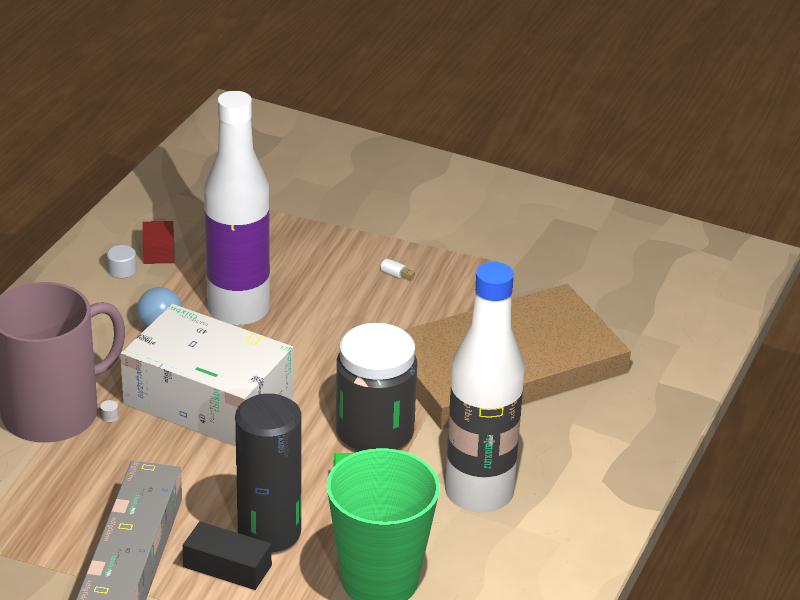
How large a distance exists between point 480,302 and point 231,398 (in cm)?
26.4

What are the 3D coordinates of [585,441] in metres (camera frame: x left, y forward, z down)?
(-0.165, 1.839, 0.126)

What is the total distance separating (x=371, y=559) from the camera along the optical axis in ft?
5.327

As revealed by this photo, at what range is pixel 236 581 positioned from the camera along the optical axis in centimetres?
167.9

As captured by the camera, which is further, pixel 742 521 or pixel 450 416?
pixel 742 521

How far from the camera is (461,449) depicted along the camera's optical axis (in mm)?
1727

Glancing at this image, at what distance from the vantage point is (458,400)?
1702 millimetres

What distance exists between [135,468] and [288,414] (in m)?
0.166

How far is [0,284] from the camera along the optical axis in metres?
3.140

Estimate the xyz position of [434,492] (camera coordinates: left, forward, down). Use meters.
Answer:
(-0.027, 1.633, 0.152)

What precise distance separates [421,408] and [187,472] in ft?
0.736

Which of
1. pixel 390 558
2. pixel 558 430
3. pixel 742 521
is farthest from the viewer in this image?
pixel 742 521

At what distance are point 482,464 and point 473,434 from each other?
0.107 ft

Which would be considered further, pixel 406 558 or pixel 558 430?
pixel 558 430

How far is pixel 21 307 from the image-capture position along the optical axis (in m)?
1.820

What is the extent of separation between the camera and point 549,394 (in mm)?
1885

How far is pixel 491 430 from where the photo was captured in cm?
170.5
